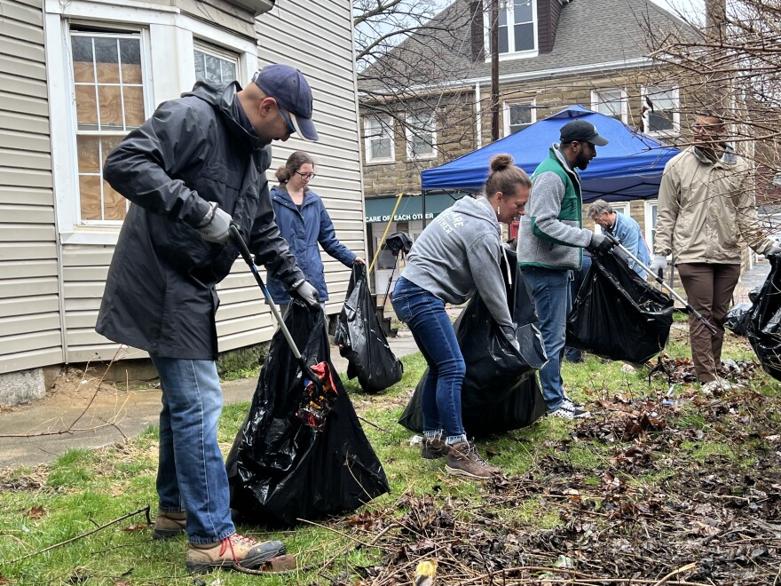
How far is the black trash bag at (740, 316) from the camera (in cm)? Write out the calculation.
Edges: (746, 301), (739, 335)
Real size ≈ 29.4 cm
Size in the image = √((746 − 739)² + (335 − 301)²) = 35 px
Focal length ≈ 780 px
Depth = focal length × real size ÷ size in the image = 780 × 29.4 ÷ 35 = 655.2 cm
